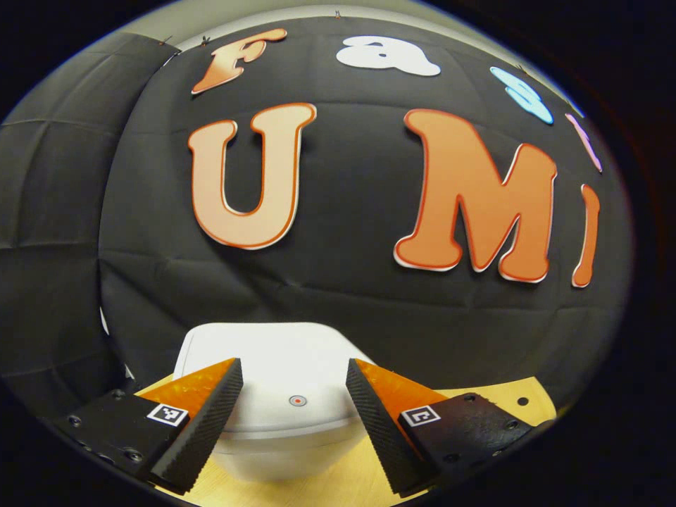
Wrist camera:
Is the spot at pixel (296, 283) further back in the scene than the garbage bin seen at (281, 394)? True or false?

true

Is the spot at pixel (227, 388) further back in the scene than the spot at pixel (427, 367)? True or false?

false

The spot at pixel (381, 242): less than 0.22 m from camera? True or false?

false

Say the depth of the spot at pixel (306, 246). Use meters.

0.397 m

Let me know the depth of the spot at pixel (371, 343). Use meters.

0.425 m

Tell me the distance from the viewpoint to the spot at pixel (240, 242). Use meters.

0.414 m

